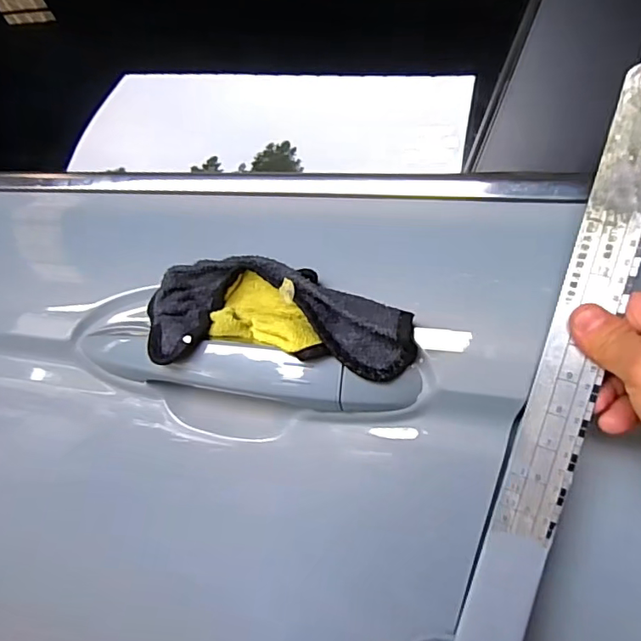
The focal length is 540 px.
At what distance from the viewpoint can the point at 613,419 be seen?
0.997ft

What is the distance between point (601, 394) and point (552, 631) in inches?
6.86

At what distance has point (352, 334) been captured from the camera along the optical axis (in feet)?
1.136

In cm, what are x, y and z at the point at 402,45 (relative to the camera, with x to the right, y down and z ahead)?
(15.4, -53.8, 107.7)

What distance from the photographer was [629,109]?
30.2 cm

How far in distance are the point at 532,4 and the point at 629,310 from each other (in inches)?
9.62

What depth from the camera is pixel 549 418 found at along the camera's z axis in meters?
0.315

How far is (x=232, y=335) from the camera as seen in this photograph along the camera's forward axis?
0.359 metres

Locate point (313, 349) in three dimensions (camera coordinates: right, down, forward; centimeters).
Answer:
(-0.6, 1.8, 33.5)

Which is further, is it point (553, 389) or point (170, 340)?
point (170, 340)

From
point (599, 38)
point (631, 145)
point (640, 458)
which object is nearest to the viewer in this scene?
point (631, 145)

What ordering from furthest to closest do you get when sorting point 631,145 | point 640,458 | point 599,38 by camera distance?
1. point 599,38
2. point 640,458
3. point 631,145

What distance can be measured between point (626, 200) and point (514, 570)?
0.213 m

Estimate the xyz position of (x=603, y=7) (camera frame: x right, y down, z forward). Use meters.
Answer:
(0.191, -0.215, 0.389)

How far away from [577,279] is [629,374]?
0.211ft

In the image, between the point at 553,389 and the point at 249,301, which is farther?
the point at 249,301

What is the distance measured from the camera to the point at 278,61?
3.667 feet

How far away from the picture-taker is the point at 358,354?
1.132 ft

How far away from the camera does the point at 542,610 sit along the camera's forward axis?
0.369 meters

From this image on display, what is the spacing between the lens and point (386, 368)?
1.122 feet

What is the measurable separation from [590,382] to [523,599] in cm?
13.0

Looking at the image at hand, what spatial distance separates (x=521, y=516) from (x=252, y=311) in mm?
206
